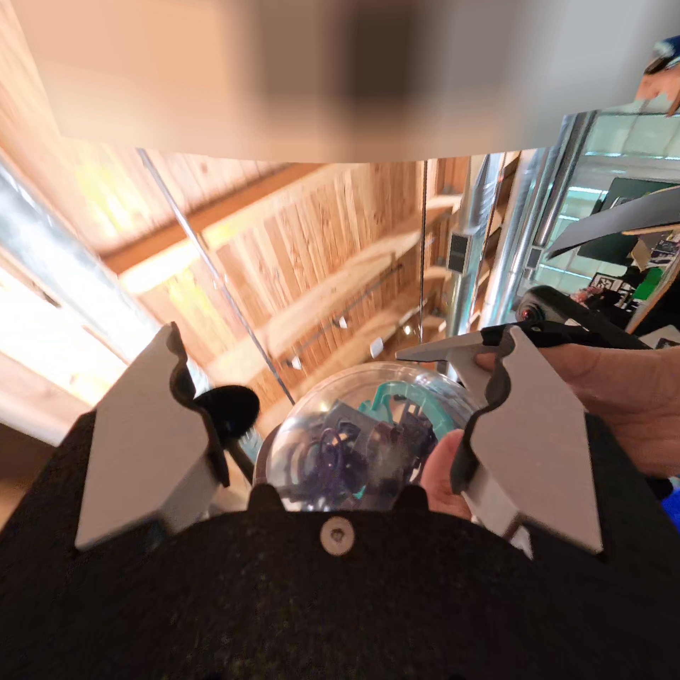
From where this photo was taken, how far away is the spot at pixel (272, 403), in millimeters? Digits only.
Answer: 3857
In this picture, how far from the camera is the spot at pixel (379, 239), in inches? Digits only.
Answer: 152
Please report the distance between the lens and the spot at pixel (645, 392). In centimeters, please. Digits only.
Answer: 17
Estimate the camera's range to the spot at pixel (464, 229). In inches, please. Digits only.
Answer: 154
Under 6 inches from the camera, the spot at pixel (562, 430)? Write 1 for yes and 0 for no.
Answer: 1
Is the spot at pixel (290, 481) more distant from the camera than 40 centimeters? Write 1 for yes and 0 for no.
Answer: 0
